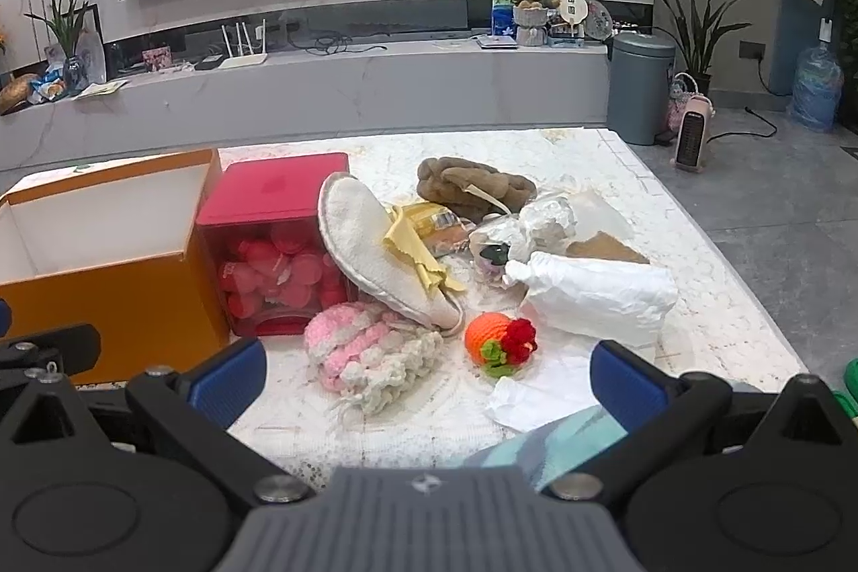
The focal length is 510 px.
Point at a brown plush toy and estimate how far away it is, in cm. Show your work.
Location: (443, 178)
Edges: (464, 217), (482, 164)
Size in the image = √((482 − 464)² + (217 − 164)²) = 56 px
Actual size ≈ 5.7 cm
Distance from the camera = focal length × actual size / size in the image = 510 × 5.7 / 56 = 51.9 cm
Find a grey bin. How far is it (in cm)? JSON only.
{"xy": [641, 60], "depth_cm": 160.3}
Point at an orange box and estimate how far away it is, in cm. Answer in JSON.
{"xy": [107, 247], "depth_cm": 49.4}
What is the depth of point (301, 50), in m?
1.896
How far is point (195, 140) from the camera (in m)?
1.914
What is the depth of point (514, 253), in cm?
42.2
